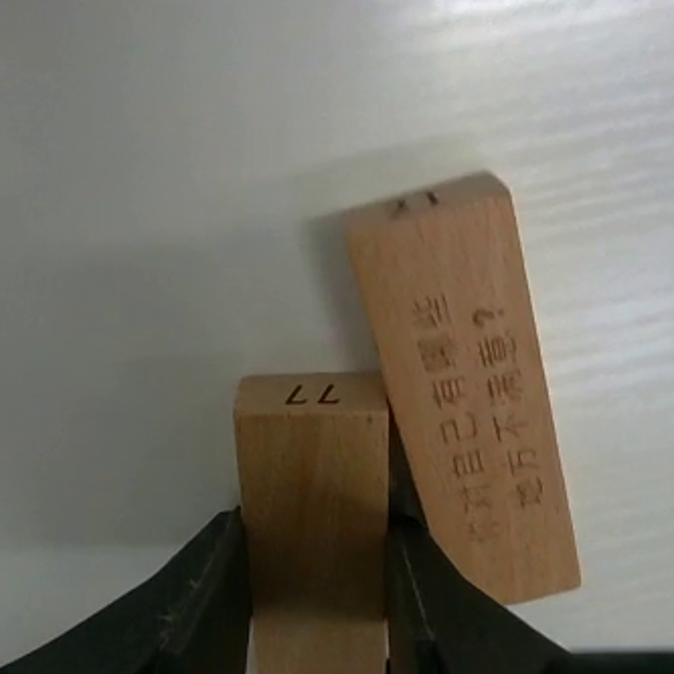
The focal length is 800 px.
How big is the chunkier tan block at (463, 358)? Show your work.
True span ~ 7.1 cm
Edge pixels: (421, 190), (523, 599)
Apparent span = sqrt((523 - 421)**2 + (599 - 190)**2) = 422 px
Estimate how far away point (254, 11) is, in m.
0.11
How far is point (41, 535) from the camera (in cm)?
14.8
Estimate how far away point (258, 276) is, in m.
0.13
